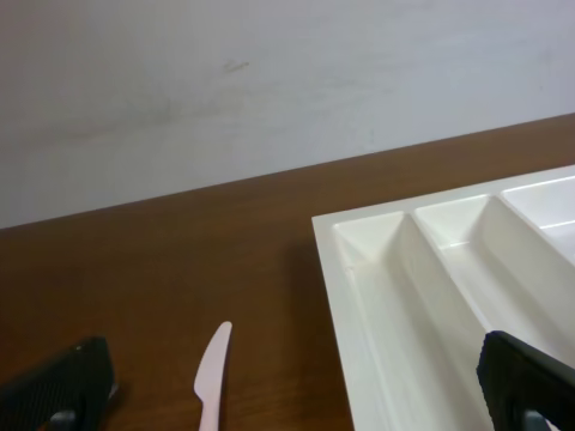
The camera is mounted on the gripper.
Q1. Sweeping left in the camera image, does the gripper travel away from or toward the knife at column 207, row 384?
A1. Toward

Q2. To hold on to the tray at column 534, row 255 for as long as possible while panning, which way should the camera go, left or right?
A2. Right

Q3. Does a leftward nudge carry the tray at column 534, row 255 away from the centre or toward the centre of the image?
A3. Toward the centre

